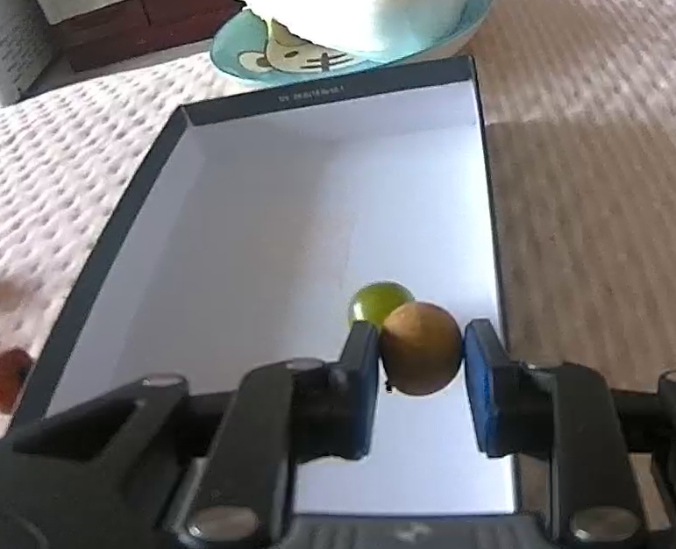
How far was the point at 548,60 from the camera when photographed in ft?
1.253

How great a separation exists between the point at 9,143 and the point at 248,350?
0.361 m

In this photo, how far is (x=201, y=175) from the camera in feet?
1.208

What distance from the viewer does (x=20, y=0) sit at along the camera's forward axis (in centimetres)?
179.6

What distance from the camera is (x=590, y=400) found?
84 mm

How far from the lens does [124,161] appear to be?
421mm

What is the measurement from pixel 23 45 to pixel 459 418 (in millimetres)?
2062

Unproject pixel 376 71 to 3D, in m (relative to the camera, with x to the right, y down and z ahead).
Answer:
(0.020, -0.108, 0.335)

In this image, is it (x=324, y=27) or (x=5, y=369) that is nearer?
(x=5, y=369)

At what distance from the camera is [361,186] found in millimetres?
329

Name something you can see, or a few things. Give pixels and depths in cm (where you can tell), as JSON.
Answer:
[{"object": "green grape", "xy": [378, 301]}, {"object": "small brown fruit", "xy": [420, 346], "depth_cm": 13.0}, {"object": "white-lined box", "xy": [310, 200], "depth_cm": 33.1}]

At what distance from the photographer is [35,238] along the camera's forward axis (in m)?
0.382

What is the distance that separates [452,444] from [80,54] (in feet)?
6.553

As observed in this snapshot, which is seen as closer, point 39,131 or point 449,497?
point 449,497

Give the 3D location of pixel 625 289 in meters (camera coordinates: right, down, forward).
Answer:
(0.113, 0.008, 0.241)

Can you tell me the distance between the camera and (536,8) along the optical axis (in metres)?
0.442

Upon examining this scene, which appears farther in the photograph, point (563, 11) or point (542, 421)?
point (563, 11)

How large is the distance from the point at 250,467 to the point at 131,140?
40.9 centimetres
